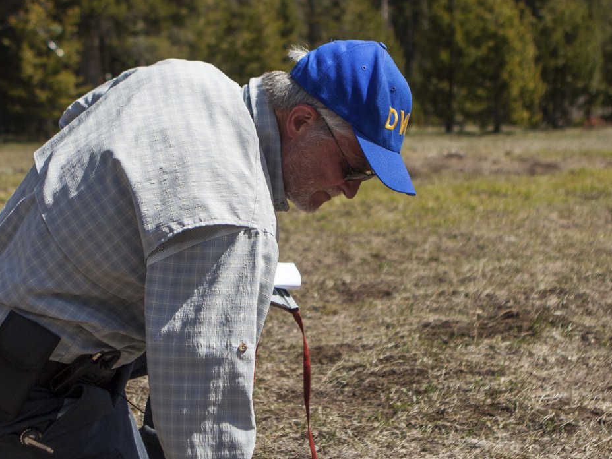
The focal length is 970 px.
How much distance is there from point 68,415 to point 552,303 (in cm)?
368

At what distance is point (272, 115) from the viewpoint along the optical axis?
7.18ft

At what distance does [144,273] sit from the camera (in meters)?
2.14

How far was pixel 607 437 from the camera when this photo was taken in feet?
11.8

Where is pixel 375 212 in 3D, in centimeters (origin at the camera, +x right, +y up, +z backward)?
(65, 17, -908)

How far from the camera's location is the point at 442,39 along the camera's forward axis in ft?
93.5

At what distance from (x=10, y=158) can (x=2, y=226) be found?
1543 cm

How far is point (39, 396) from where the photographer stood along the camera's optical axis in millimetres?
2315

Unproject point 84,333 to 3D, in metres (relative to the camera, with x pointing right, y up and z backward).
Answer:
(-0.51, -0.24, -2.24)

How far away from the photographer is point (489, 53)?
26533 mm

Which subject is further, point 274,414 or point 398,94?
point 274,414

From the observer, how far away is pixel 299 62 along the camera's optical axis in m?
2.18

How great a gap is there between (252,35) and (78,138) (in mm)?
25278

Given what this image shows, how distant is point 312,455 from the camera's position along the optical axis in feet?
8.14

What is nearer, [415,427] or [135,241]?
[135,241]

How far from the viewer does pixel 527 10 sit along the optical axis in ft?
118

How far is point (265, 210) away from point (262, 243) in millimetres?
72

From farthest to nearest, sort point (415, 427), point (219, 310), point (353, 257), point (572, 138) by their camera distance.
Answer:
point (572, 138) > point (353, 257) > point (415, 427) > point (219, 310)

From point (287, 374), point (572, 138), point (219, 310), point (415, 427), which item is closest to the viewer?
point (219, 310)

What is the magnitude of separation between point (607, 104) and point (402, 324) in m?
31.5

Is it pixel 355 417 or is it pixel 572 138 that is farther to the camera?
pixel 572 138

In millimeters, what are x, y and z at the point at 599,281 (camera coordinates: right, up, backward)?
(1768, -306, -5899)

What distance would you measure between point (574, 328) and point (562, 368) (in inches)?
24.0
